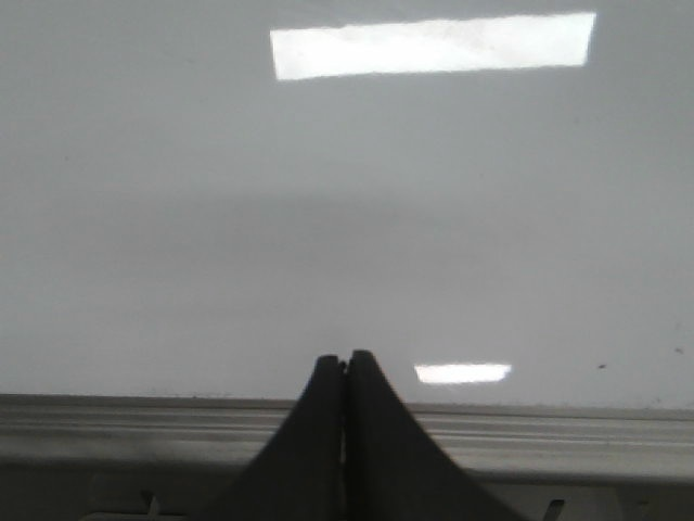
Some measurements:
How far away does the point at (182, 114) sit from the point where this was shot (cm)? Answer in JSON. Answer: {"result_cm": 17.1}
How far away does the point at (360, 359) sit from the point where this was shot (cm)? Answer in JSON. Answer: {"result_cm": 11.1}
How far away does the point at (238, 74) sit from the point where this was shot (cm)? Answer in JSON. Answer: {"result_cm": 17.2}
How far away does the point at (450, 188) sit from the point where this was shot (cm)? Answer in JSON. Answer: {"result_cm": 17.8}
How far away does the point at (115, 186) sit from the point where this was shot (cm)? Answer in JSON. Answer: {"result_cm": 17.1}
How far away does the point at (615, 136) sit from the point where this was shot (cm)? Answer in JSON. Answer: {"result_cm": 18.1}
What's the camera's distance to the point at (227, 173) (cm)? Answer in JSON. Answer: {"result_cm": 17.2}
